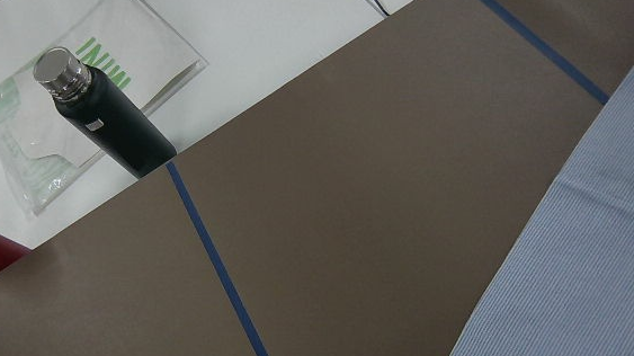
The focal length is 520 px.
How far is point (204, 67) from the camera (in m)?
0.814
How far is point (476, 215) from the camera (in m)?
0.487
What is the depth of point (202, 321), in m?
0.532
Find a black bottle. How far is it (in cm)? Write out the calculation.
Position in the image: (87, 97)
Edge pixels: (82, 131), (122, 91)
Span in pixels = sqrt((122 - 82)^2 + (131 - 91)^2) = 57 px
Actual span: about 6.9 cm
Depth = focal length * actual span / span in pixels = 520 * 6.9 / 57 = 62.9 cm
